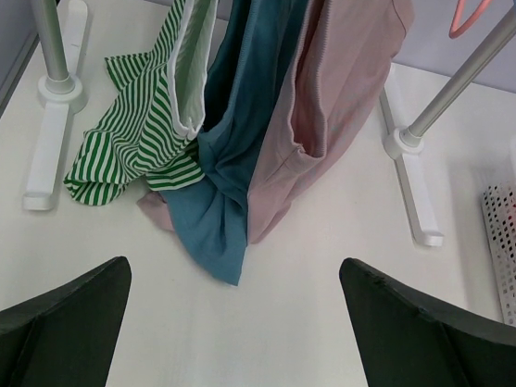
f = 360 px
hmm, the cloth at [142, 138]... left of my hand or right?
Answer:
left
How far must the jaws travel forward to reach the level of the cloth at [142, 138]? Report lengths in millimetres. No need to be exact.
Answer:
182
